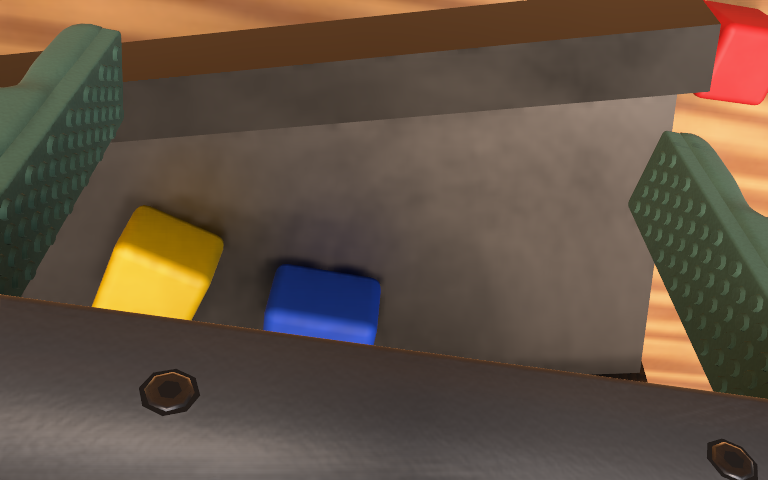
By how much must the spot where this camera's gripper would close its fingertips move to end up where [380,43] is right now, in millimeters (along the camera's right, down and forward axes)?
(-3, -28, 40)

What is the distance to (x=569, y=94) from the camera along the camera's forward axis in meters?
0.187

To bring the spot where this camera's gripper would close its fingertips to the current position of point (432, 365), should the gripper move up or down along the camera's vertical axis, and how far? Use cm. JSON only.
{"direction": "down", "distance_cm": 3.6}

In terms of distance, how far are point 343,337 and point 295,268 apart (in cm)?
3.2

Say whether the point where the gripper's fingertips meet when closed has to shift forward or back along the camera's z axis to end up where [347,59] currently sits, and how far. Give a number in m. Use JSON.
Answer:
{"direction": "forward", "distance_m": 0.035}

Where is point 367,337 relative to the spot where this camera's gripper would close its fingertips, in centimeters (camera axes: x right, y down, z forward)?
(-0.8, 5.7, 8.8)

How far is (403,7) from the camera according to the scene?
325 millimetres

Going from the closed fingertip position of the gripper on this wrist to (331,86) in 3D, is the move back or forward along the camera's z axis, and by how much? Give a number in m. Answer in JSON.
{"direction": "forward", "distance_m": 0.039}

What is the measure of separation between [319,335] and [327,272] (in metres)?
0.025

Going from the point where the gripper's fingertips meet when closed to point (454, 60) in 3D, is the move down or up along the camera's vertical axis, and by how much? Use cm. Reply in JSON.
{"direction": "up", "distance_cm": 2.1}

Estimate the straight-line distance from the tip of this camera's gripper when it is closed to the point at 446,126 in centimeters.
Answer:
7.0

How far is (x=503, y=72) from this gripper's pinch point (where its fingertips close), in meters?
0.048

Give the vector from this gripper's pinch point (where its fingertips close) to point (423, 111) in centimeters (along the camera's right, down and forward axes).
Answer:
(0.8, -1.0, 4.2)

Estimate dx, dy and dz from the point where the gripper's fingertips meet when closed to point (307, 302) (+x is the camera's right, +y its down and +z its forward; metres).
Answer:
(-0.028, 0.045, 0.090)

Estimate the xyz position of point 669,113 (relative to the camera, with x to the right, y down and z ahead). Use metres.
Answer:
(0.084, -0.037, 0.211)

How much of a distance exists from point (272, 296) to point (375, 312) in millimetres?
35

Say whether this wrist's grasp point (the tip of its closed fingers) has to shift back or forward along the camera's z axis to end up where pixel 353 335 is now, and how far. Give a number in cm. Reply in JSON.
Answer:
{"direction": "forward", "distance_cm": 8.7}

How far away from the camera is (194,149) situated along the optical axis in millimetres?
229

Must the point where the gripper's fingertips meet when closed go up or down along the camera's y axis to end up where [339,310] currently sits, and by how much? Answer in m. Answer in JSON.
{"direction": "down", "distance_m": 0.048}

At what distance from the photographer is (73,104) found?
0.384ft
